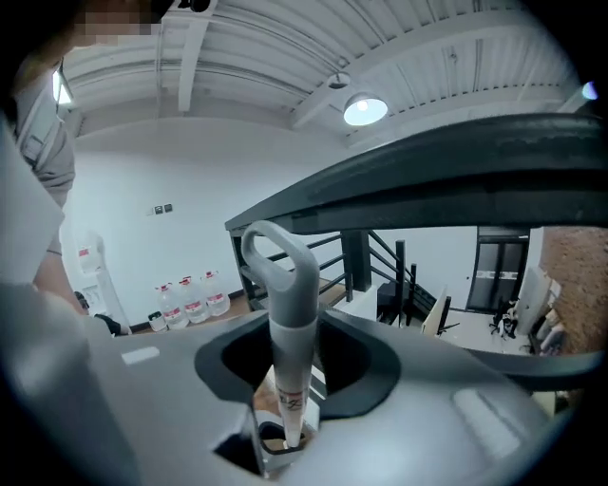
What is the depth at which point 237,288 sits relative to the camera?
1.829m

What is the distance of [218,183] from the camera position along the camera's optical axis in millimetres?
1674

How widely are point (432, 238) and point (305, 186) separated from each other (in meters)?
5.339

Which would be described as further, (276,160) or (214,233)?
(276,160)

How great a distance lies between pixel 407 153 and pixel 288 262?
231.0 cm

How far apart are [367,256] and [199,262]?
1.902 meters

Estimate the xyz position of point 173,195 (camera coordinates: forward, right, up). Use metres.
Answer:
(1.345, -1.517, 0.523)

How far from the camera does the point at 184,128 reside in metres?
1.293

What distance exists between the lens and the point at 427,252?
374.3cm

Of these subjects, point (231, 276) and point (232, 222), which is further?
point (231, 276)

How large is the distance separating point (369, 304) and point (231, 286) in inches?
66.92

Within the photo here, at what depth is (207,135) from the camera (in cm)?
149.7

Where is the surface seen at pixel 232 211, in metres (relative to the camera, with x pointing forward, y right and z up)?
(1.805, -0.914, 0.371)

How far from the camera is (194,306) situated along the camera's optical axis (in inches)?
51.15

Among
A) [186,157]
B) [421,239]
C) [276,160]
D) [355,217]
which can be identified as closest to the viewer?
[355,217]

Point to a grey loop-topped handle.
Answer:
(282,276)

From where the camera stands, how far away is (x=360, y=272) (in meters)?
1.301

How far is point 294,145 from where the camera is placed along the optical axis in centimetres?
237.2
